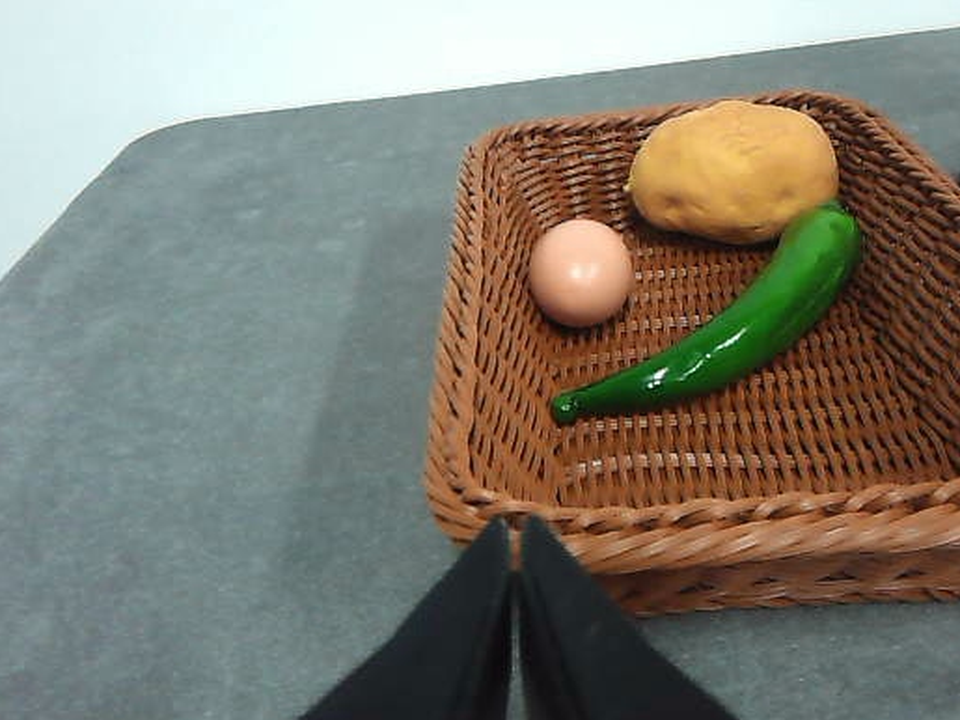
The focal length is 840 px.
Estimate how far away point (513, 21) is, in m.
0.675
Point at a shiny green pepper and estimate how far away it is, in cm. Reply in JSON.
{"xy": [796, 286], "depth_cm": 32.7}
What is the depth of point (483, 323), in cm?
28.6
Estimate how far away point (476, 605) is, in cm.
9.5
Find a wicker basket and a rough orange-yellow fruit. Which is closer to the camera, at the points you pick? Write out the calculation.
Wicker basket: pixel (908, 457), depth: about 28.1 cm
Rough orange-yellow fruit: pixel (722, 170), depth: about 36.8 cm
Comparison: 28.1 < 36.8
Closer: wicker basket
